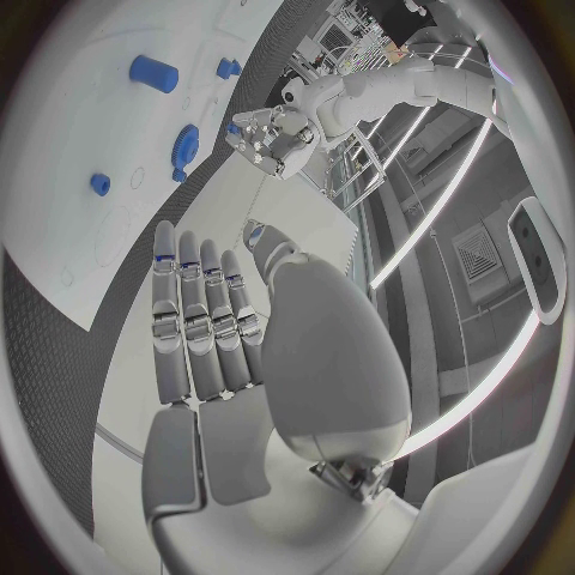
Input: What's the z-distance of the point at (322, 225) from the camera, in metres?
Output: 1.396 metres
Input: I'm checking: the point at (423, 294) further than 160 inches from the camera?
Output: nope
